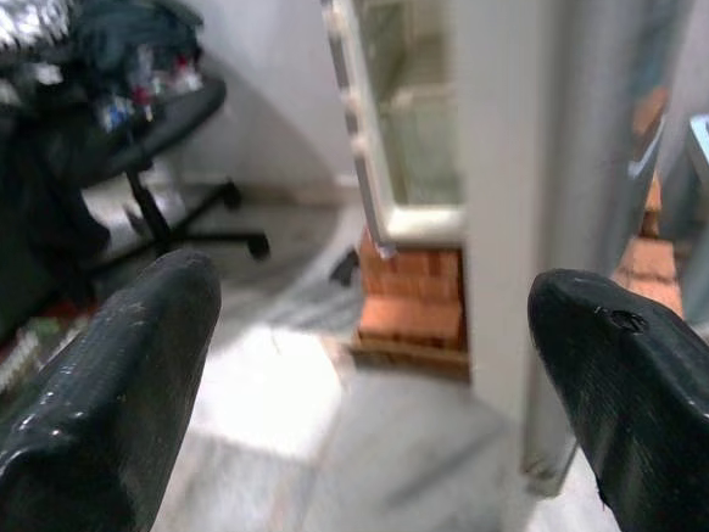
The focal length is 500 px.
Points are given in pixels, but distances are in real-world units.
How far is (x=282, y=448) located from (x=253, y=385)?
168 mm

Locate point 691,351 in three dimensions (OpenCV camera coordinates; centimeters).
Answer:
(4.5, 1.1, 6.6)

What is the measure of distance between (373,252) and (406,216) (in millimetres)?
99

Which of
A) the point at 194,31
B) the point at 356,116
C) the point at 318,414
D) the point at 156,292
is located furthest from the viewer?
the point at 194,31

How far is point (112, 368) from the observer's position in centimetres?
6.1

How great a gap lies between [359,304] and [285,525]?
49.5 centimetres

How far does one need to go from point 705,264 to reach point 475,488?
1.912ft

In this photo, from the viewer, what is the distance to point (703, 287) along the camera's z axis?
917mm

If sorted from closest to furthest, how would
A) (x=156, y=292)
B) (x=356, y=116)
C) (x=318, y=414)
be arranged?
(x=156, y=292) → (x=356, y=116) → (x=318, y=414)

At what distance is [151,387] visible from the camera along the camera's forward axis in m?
0.07

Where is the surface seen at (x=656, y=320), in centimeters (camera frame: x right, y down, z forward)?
(4.4, 0.8, 7.2)

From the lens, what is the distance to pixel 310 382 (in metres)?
1.02

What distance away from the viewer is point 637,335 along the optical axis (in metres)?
0.07

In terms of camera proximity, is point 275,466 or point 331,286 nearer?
point 275,466

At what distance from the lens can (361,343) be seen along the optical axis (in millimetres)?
1023

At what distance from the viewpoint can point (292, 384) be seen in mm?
1029

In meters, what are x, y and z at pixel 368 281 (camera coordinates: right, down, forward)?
(0.028, 0.034, 1.054)

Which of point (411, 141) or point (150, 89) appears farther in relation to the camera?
point (150, 89)

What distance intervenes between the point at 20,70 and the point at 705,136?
1.28m

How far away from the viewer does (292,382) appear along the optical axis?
40.63 inches

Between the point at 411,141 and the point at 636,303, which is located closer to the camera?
the point at 636,303

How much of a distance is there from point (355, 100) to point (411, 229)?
0.904ft

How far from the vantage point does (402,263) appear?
994mm
